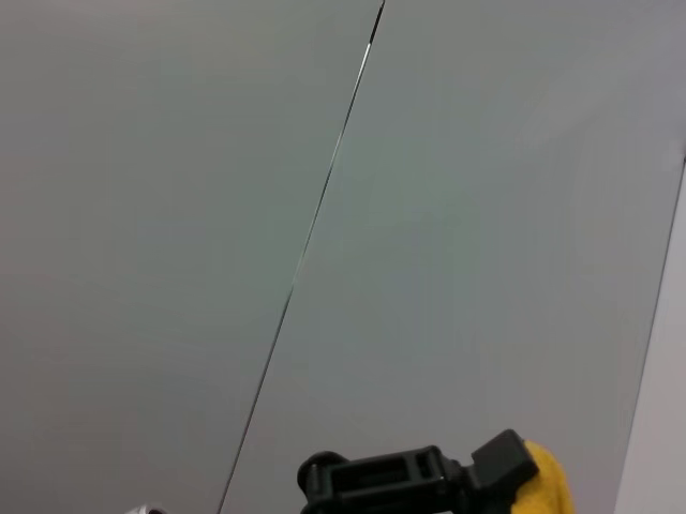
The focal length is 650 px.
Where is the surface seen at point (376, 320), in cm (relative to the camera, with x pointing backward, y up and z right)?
(-62.2, -6.0, 2.6)

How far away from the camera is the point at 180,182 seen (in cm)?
59.5

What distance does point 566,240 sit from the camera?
2.301ft

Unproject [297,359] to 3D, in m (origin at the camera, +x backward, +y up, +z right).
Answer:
(-0.595, -0.092, -0.048)

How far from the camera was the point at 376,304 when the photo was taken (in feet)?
2.048

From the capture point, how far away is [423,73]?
67.2 centimetres

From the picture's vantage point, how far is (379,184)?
644mm

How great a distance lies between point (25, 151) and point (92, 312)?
6.00 inches

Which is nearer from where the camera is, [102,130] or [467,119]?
[102,130]

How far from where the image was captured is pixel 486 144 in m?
0.683

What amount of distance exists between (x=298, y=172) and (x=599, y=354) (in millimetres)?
375

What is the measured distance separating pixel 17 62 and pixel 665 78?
2.249 feet

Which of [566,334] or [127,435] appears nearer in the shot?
[127,435]

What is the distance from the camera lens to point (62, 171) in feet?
1.880

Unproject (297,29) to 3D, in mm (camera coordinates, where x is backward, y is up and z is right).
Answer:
(-640, 225, -52)

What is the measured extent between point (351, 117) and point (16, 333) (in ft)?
1.175

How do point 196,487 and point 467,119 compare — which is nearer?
point 196,487

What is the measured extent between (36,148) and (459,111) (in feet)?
1.329

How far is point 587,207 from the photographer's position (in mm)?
715

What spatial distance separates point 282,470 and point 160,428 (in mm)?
112

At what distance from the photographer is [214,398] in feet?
1.873
